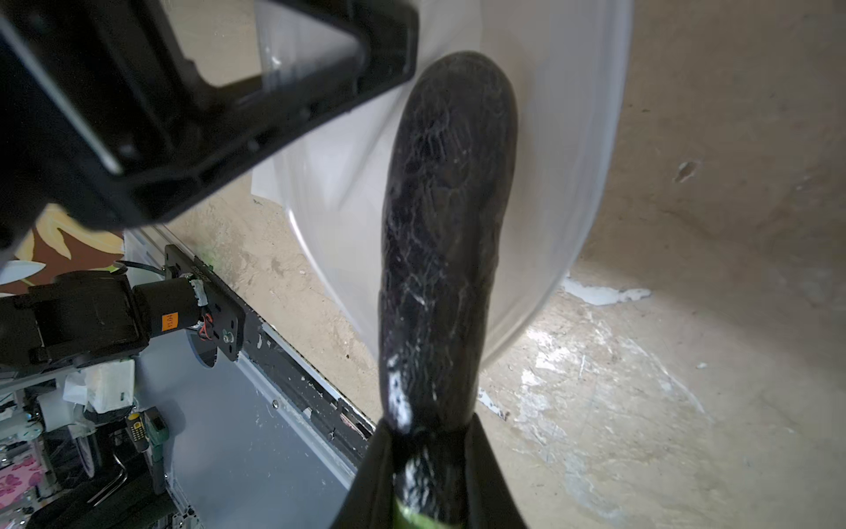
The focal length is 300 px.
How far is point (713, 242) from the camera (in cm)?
13.1
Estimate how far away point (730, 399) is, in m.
0.137
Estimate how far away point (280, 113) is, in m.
0.075
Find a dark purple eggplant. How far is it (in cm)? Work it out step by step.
Pixel: (450, 173)
Endpoints: (382, 276), (491, 291)
Span in the image = sqrt((491 - 382)^2 + (291 - 276)^2) = 110 px
True span ≈ 3.1 cm
Distance = focal length * true span / span in the image = 300 * 3.1 / 110 = 8.5 cm
